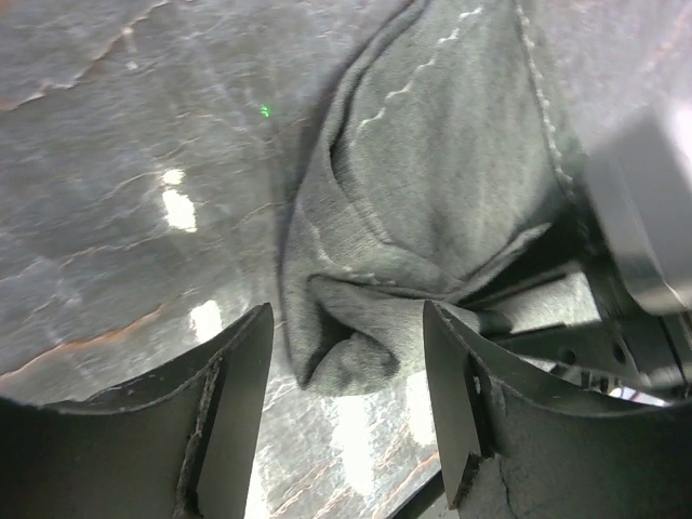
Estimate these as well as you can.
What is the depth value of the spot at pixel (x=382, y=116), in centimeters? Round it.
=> 20 centimeters
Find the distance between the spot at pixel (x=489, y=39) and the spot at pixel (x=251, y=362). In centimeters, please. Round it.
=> 23 centimeters
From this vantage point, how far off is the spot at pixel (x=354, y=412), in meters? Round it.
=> 0.23 meters
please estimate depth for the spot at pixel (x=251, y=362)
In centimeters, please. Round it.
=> 12 centimeters
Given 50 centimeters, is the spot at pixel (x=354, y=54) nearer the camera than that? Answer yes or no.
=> yes
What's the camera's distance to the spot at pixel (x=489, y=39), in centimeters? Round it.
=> 24 centimeters
